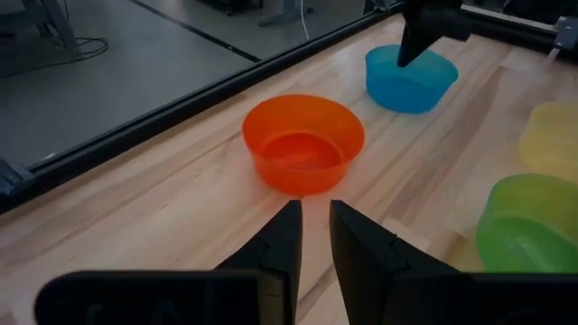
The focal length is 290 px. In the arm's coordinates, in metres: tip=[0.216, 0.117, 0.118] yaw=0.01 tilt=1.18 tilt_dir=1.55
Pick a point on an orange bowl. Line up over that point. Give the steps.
Orange bowl: at (303, 136)
Where the gripper would land: below the image
Error right in the image ≈ 0.011 m
Error up in the image ≈ 0.208 m
Image right, in the arm's axes = (cos(yaw), sin(yaw)) = (cos(0.01), sin(0.01)) = (1.000, 0.010)
Image up, in the arm's axes = (-sin(yaw), cos(yaw)) = (-0.010, 1.000)
Move = error right · image right + error up · image up = 0.011 · (1.000, 0.010) + 0.208 · (-0.010, 1.000) = (0.009, 0.208) m
Goal = tip + move = (0.216, 0.117) + (0.009, 0.208) = (0.225, 0.325) m
Distance to move = √(0.009² + 0.208²) = 0.208 m
Lined up already (within 0.02 m)? 0.208 ≥ 0.02, so no
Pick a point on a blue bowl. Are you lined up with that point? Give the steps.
Blue bowl: at (408, 88)
Where the gripper would land: below the image
Error right in the image ≈ 0.154 m
Error up in the image ≈ 0.292 m
Image right, in the arm's axes = (cos(yaw), sin(yaw)) = (cos(0.01), sin(0.01)) = (1.000, 0.010)
Image up, in the arm's axes = (-sin(yaw), cos(yaw)) = (-0.010, 1.000)
Move = error right · image right + error up · image up = 0.154 · (1.000, 0.010) + 0.292 · (-0.010, 1.000) = (0.151, 0.294) m
Goal = tip + move = (0.216, 0.117) + (0.151, 0.294) = (0.367, 0.411) m
Distance to move = √(0.151² + 0.294²) = 0.331 m
Lined up (within 0.02 m)? 0.331 ≥ 0.02, so no
